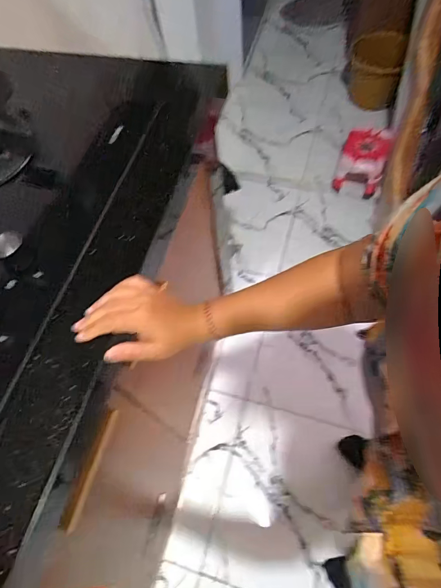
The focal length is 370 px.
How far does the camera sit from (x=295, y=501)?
110.0 cm

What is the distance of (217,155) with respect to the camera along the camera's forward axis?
1717 millimetres

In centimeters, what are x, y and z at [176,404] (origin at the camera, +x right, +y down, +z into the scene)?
(-14.9, 37.4, 124.2)

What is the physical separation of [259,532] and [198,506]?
0.628 feet

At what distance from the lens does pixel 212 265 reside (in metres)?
1.583

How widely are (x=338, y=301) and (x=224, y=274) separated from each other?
1087 mm

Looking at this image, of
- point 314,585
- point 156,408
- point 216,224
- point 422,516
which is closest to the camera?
point 422,516

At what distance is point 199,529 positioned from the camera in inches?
42.67

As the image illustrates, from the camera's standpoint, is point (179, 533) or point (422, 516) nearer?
point (422, 516)

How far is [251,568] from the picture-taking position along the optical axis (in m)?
1.033

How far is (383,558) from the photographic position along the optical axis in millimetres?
253

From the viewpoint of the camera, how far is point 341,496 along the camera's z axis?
108.7 cm

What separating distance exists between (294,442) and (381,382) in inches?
37.19

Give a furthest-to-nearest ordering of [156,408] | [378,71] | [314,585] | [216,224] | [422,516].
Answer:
[378,71], [216,224], [156,408], [314,585], [422,516]

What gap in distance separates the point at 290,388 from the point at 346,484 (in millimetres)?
325

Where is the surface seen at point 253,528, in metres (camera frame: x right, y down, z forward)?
(0.096, 0.688, 1.076)

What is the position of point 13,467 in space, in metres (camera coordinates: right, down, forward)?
(-0.211, 0.176, 0.373)

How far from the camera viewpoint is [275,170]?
173.1cm

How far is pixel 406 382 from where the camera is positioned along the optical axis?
297 millimetres

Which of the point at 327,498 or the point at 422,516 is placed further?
the point at 327,498

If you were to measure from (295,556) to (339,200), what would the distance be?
1315mm

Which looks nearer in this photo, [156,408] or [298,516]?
[298,516]

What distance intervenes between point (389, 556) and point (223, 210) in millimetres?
1480
